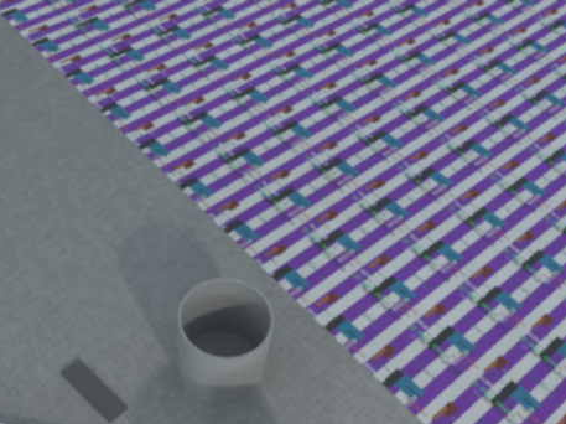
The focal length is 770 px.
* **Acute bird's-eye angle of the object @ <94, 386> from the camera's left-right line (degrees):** 41°
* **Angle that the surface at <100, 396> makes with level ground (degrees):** 0°
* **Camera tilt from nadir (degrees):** 41°
